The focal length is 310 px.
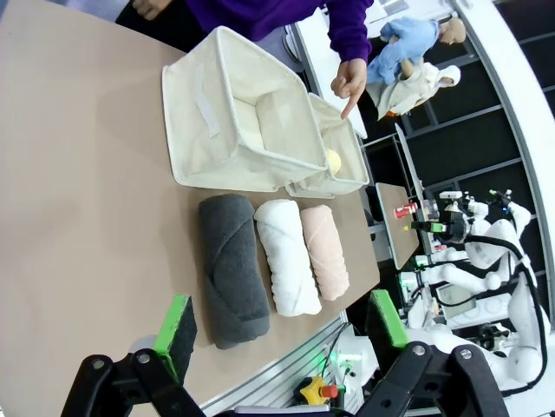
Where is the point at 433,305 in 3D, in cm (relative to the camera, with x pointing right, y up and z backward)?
(141.7, -82.9, -252.6)

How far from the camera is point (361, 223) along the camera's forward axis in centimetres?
111.6

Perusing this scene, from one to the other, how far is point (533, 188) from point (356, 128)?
9.102 feet

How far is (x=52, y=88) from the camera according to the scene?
302 mm

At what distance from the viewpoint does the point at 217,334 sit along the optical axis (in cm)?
40.9

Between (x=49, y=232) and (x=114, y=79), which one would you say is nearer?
(x=49, y=232)

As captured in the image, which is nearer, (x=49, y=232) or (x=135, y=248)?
(x=49, y=232)

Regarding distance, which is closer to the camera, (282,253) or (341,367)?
(282,253)

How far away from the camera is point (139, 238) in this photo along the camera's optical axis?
14.66 inches

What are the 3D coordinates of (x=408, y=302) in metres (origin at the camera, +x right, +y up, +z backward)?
(0.885, -0.595, -1.923)

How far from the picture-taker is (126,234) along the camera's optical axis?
0.357 meters

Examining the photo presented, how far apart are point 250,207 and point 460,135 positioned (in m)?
3.820

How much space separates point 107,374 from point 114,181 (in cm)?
32.8

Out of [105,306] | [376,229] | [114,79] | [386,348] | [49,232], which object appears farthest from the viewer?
[376,229]

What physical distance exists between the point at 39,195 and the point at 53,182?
0.94 inches

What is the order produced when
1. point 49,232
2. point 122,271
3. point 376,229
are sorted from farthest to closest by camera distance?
1. point 376,229
2. point 122,271
3. point 49,232

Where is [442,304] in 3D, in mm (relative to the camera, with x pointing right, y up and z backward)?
(1559, -851, -2588)

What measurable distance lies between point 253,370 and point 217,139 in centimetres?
36.3

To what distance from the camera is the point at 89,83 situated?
0.353 metres

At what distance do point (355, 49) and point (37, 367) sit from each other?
791mm

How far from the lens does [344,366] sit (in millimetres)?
962

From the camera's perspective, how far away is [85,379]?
0.080 meters

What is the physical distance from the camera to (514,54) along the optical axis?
2.585m
